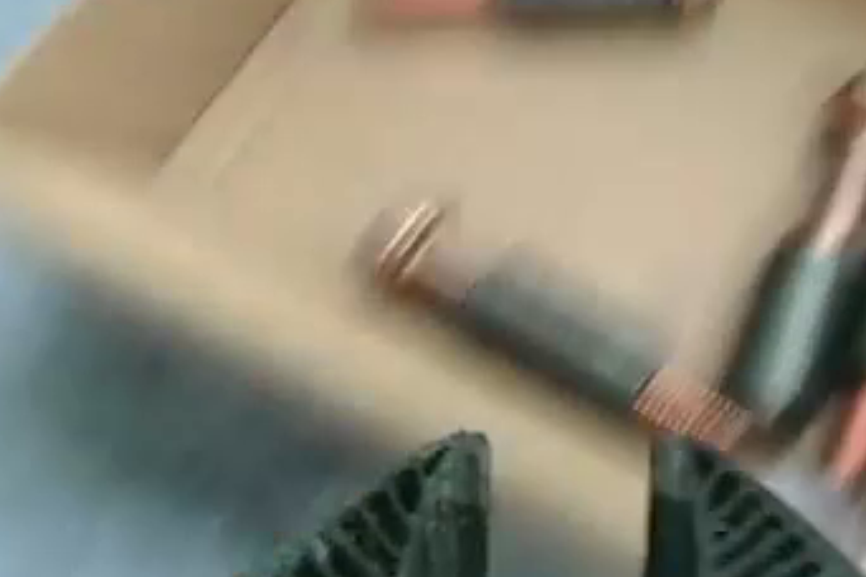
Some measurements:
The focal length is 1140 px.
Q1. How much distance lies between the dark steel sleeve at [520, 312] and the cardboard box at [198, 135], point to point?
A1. roughly 7.6 centimeters

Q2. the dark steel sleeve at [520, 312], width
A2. roughly 1.5 centimeters

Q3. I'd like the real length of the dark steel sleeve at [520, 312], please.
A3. roughly 3.5 centimeters

